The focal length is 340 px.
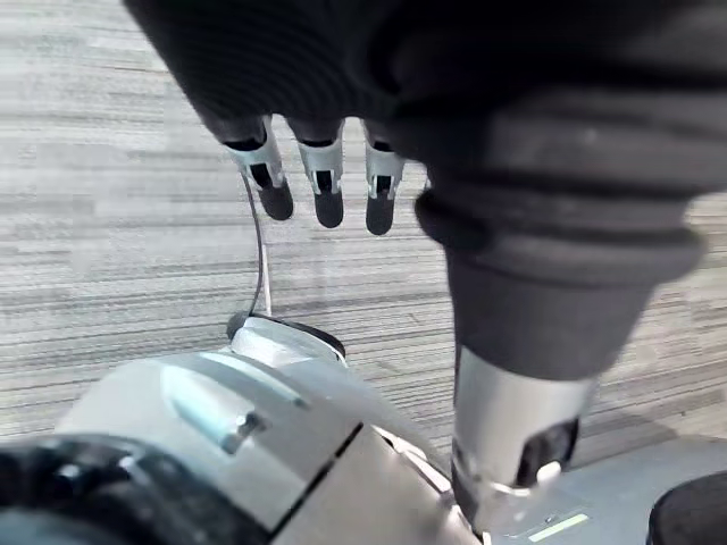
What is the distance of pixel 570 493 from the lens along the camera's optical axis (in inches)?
22.25

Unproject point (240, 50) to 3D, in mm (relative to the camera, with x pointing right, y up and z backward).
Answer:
(-23, 41, -61)

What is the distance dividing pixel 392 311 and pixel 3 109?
0.710 metres

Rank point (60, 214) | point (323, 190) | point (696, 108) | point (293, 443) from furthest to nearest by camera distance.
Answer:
point (60, 214) > point (323, 190) > point (293, 443) > point (696, 108)

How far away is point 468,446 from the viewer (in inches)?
3.17

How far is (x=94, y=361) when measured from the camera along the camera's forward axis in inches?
19.69

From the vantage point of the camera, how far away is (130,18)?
2.006ft

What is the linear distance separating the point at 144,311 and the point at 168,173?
0.762 ft

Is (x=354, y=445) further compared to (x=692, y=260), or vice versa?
(x=354, y=445)

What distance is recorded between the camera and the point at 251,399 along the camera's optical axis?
8.1 cm

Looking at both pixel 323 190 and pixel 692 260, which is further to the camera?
pixel 323 190

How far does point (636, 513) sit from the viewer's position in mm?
477

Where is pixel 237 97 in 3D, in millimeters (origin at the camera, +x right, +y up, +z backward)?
(-30, 41, -77)

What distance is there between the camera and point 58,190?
53.3 cm

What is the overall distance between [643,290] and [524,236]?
0.97 inches

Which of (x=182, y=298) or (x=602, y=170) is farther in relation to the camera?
(x=182, y=298)

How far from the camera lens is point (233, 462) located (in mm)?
65

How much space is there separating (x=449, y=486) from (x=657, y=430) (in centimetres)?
87.6

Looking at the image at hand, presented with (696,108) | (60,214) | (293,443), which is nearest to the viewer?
(696,108)

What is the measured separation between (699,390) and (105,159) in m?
1.275

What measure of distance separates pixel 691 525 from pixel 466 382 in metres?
0.555

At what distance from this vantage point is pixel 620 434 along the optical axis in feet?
2.316

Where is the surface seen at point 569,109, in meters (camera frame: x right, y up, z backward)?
(0.024, 0.021, -0.042)
